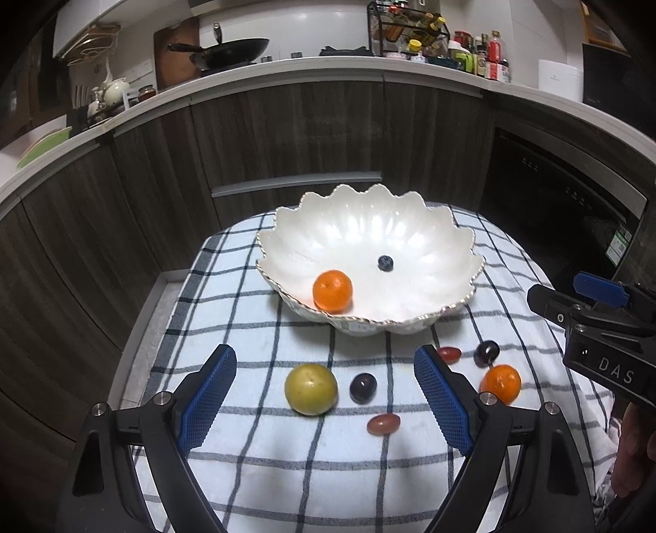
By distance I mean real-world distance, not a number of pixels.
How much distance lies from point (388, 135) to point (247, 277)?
0.64m

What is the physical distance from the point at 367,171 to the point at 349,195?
1.418ft

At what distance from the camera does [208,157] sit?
0.69 meters

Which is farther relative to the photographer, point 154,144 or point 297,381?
point 154,144

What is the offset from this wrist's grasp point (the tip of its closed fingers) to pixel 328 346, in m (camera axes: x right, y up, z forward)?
(0.004, -0.038, 0.135)

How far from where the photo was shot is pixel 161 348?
25.4 centimetres

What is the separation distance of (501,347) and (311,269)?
0.27 meters

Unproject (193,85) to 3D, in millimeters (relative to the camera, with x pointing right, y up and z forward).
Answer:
(-381, 562, 496)

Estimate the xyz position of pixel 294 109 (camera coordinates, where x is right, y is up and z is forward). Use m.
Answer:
(-0.086, 0.494, 0.613)

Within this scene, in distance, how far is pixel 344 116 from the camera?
2.087 ft

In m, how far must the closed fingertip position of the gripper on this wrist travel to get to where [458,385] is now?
0.07

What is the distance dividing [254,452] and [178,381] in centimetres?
12.0

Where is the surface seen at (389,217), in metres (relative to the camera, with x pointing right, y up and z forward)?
(0.106, 0.099, 0.395)

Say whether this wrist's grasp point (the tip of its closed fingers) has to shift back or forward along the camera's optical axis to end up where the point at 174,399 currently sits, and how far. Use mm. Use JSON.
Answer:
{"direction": "back", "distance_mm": 63}

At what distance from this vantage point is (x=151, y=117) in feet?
1.80

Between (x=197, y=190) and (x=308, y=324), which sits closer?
(x=308, y=324)

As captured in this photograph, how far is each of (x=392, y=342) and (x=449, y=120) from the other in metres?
0.76

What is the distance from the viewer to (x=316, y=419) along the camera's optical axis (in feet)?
0.67

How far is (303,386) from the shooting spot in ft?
0.63

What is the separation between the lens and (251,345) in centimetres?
26.7

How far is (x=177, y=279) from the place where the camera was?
1.04 metres

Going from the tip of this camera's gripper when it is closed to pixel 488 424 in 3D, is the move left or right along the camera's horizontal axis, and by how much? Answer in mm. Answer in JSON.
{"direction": "right", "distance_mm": 50}

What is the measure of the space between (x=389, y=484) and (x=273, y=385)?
14.7cm

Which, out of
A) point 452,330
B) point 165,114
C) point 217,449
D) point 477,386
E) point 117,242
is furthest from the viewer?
point 117,242

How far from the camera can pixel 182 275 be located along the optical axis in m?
1.02

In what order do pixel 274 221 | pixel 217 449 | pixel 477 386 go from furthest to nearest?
pixel 274 221 → pixel 477 386 → pixel 217 449

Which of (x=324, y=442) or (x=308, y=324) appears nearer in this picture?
(x=324, y=442)
